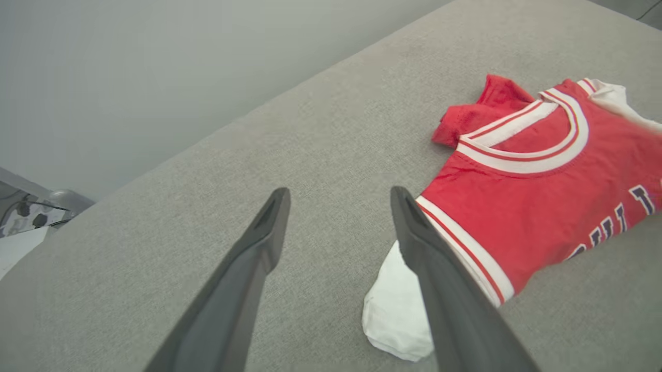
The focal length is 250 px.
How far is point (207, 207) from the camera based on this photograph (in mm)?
272

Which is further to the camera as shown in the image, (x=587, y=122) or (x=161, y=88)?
(x=161, y=88)

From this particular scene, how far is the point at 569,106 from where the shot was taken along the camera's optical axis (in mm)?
239

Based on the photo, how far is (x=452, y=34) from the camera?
1.277ft

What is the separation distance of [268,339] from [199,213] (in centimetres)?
14.6

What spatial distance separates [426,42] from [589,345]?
0.40 metres

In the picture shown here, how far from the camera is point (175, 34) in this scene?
1.269ft

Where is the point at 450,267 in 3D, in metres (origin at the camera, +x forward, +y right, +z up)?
(0.068, 0.033, -0.025)

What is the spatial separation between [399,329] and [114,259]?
0.29 m

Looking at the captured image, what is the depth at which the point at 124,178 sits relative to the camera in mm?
525

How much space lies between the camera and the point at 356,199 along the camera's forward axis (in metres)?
0.26

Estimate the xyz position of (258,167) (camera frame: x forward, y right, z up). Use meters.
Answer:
(0.292, -0.082, 0.011)

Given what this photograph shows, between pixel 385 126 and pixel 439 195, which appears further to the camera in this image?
pixel 385 126

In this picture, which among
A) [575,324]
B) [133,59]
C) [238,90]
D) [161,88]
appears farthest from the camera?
[238,90]

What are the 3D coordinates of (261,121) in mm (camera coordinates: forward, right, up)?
(342, -93, 76)

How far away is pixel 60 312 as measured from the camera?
0.774ft

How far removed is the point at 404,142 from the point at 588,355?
235 mm

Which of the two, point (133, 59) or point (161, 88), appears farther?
point (161, 88)

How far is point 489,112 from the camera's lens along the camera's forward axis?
0.25 meters

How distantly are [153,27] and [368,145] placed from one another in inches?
14.59

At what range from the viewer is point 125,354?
20.9 centimetres

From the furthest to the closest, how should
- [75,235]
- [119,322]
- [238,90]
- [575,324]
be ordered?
[238,90], [75,235], [119,322], [575,324]

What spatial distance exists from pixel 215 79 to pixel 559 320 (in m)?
0.57
